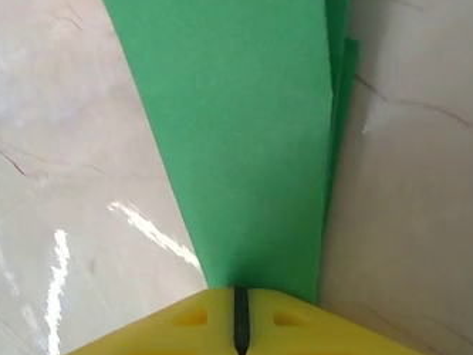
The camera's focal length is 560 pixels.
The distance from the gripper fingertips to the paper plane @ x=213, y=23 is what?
5.0 cm
